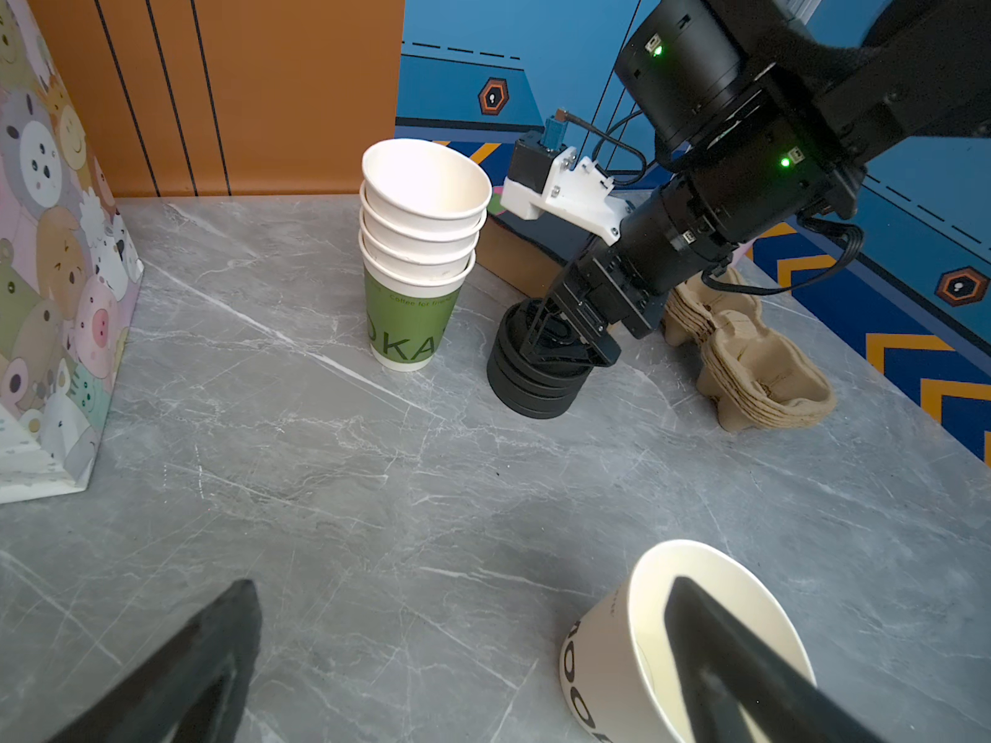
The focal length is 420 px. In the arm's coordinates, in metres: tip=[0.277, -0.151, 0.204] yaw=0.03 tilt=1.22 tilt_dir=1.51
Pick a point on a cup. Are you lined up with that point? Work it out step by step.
Cup: at (611, 649)
Going straight down, the gripper lands at: (381, 707)
Offset right in the picture ≈ 0.097 m
Offset up in the picture ≈ 0.013 m
Picture right, in the arm's axes = (cos(yaw), sin(yaw)) = (cos(0.03), sin(0.03)) = (1.000, 0.030)
Picture up, in the arm's axes = (-sin(yaw), cos(yaw)) = (-0.030, 1.000)
Move = offset right × picture right + offset up × picture up = 0.097 × (1.000, 0.030) + 0.013 × (-0.030, 1.000) = (0.097, 0.016) m
New position = tip + move = (0.277, -0.151) + (0.097, 0.016) = (0.374, -0.135) m
Length of the move = √(0.097² + 0.016²) = 0.098 m
Lined up (within 0.02 m)? 0.098 ≥ 0.02, so no
